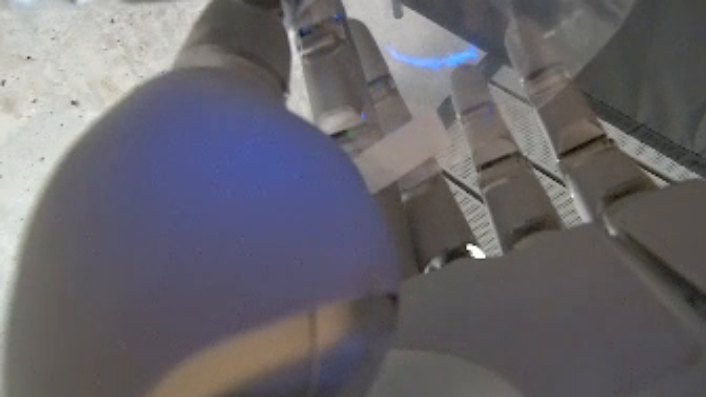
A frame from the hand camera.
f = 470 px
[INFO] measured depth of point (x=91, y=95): 0.780 m
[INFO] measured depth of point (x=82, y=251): 0.052 m
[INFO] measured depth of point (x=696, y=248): 0.062 m
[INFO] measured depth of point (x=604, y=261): 0.066 m
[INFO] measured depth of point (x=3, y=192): 0.771 m
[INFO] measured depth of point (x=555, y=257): 0.068 m
